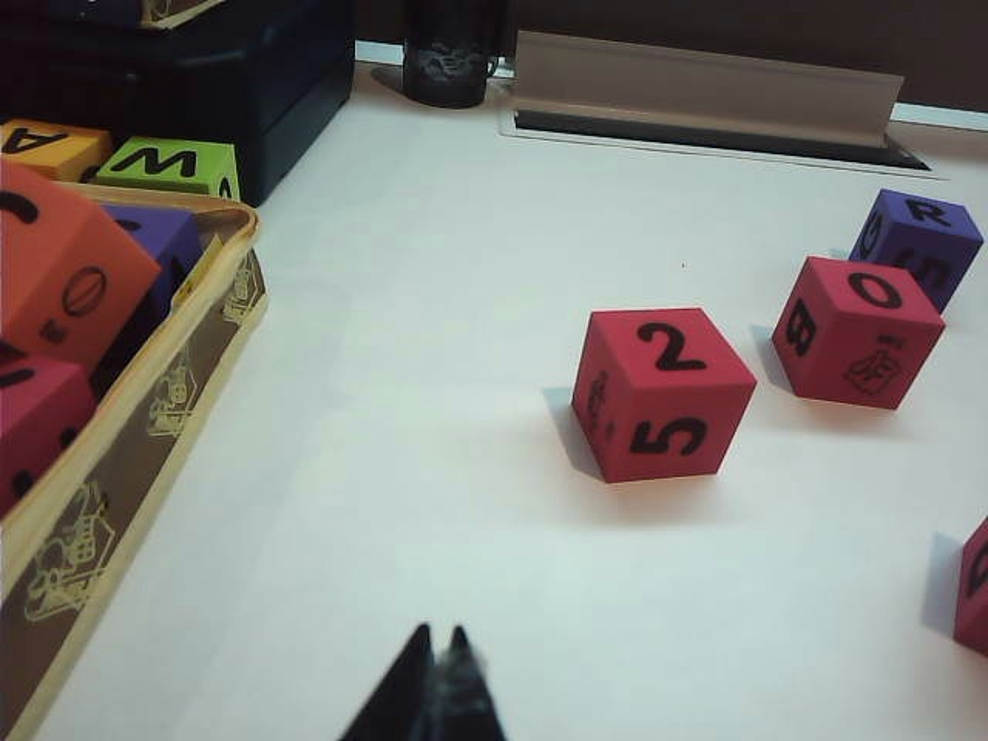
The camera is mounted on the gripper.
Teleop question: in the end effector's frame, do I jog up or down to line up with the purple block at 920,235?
down

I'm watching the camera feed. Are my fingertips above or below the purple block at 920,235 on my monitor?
below

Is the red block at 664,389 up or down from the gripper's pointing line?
down

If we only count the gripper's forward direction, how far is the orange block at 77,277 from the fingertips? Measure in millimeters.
149 mm

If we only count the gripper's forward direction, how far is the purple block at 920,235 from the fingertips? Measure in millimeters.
325 mm

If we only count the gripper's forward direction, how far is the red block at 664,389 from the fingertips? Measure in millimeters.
155 mm

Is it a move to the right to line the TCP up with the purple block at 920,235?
yes

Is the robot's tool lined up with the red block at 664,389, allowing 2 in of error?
no

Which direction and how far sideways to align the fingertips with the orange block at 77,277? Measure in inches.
left by 5 in

